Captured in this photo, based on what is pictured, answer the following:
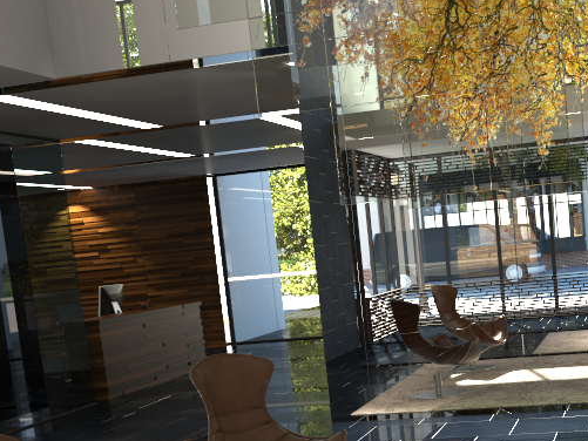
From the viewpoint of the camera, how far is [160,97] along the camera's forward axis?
898cm

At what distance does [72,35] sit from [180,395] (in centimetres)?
457

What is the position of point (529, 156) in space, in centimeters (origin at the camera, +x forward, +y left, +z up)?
(575, -133, 36)

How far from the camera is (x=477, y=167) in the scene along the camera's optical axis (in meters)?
5.85

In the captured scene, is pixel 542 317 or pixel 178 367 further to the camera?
pixel 178 367

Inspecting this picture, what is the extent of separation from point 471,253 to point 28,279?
16.8 feet

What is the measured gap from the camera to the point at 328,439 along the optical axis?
4946mm

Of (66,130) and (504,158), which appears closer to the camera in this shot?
(504,158)

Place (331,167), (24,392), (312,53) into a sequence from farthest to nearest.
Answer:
1. (24,392)
2. (331,167)
3. (312,53)

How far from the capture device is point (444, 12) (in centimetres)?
592

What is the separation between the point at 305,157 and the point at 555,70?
203 cm

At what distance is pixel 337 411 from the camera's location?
7086 mm

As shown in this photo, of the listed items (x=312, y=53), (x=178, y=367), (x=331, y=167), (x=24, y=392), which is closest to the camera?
(x=312, y=53)

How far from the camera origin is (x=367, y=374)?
276 inches

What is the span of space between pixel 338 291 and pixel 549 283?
1.46 m

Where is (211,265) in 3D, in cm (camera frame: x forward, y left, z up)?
(1693, 133, -77)

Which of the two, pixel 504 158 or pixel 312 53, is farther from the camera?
pixel 312 53

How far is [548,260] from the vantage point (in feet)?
21.7

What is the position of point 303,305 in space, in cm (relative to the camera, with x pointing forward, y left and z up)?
(1678, -16, -141)

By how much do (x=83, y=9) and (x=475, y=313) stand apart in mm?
3509

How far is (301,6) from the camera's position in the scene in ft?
20.3

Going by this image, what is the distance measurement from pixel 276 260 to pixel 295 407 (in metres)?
7.76

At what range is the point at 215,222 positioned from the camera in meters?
17.1
